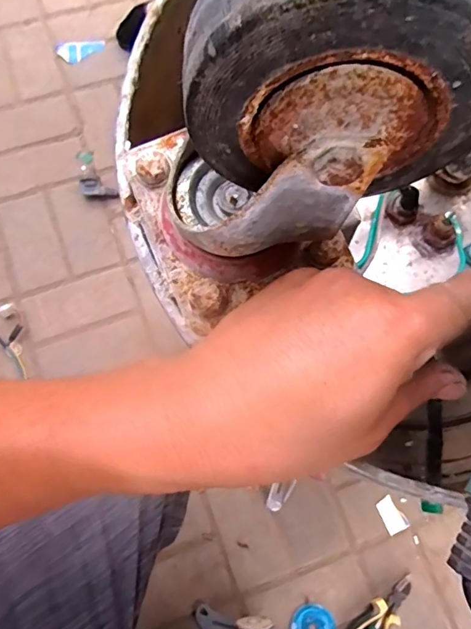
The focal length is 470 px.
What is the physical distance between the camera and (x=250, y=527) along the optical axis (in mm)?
731

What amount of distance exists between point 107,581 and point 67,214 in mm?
674

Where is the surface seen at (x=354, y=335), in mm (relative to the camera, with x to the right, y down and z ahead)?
(38, 7, 147)

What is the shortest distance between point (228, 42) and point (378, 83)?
41 mm

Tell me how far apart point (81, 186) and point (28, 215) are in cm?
11.5

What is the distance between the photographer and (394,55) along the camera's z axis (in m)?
0.122

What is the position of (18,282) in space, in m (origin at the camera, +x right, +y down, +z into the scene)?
(-0.394, -0.056, 0.872)

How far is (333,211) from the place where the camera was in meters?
0.182

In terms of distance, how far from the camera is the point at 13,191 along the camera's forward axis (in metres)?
0.934

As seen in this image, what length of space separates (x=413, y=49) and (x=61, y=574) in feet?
1.582

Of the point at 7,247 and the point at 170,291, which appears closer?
the point at 170,291

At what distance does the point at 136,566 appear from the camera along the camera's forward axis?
0.460m

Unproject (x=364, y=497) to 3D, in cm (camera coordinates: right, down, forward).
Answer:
(21.3, 30.2, 74.1)

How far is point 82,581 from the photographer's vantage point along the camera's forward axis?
42.7cm

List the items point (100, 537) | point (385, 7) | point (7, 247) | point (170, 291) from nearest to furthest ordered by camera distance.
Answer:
point (385, 7), point (170, 291), point (100, 537), point (7, 247)

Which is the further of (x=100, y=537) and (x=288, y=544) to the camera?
(x=288, y=544)

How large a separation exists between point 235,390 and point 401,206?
0.255 m

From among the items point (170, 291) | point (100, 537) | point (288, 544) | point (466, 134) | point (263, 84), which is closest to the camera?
point (263, 84)

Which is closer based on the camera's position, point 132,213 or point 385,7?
point 385,7

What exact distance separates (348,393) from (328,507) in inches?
26.30

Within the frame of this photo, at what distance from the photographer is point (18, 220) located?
2.992ft

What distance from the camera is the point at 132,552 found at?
463 millimetres

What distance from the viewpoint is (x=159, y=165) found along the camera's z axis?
23.0 centimetres
